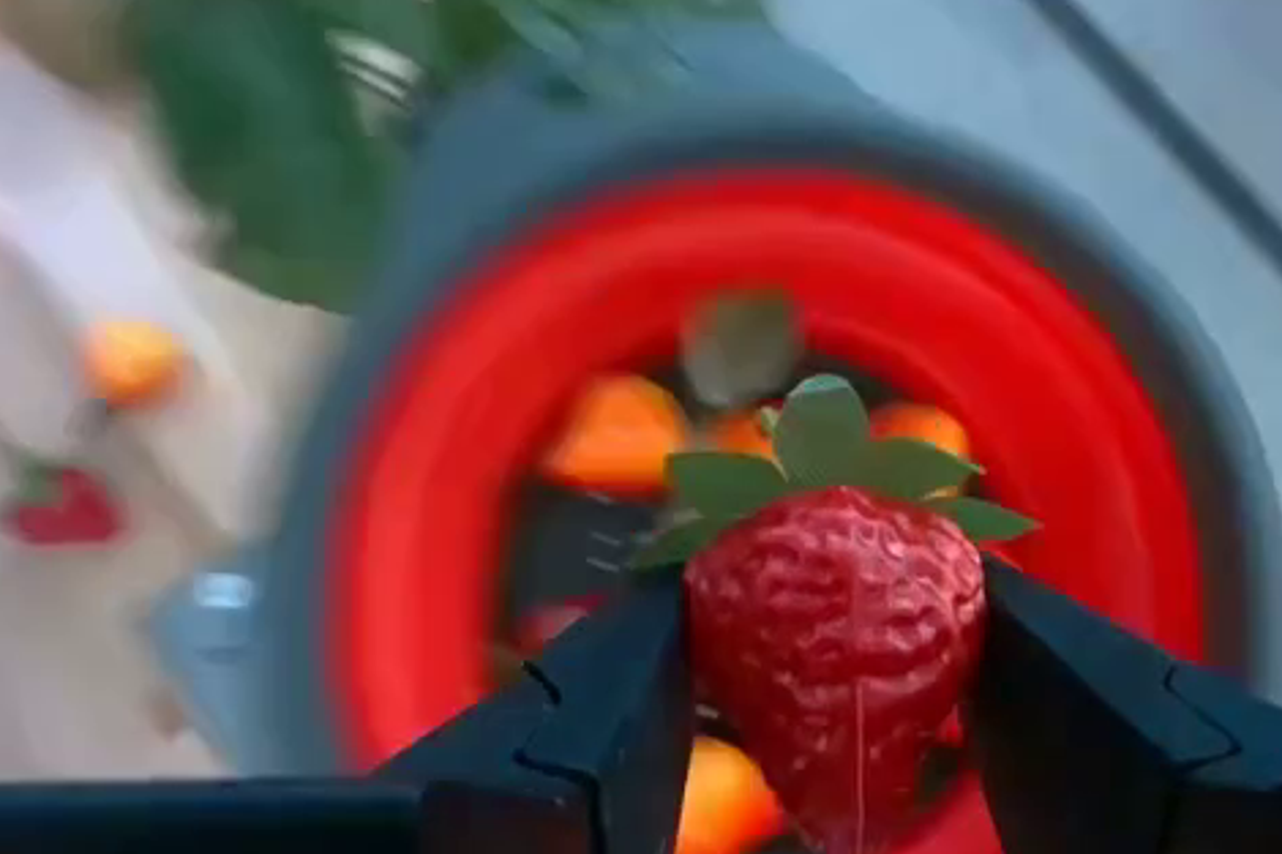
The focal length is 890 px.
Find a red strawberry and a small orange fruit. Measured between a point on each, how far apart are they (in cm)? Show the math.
Red strawberry: at (836, 579), depth ≈ 8.8 cm
Small orange fruit: at (625, 429), depth ≈ 22.2 cm
Offset in the image plane ≈ 4.4 cm
Depth offset = 22.2 - 8.8 = 13.4 cm
Straight-line distance = sqrt(offset in the image plane^2 + depth offset^2) = sqrt(4.4^2 + 13.4^2) = 14.1 cm
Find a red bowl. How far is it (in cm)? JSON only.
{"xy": [934, 304], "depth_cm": 22.5}
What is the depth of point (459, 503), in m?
0.202
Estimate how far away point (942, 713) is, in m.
0.089
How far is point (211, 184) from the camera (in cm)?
22.5
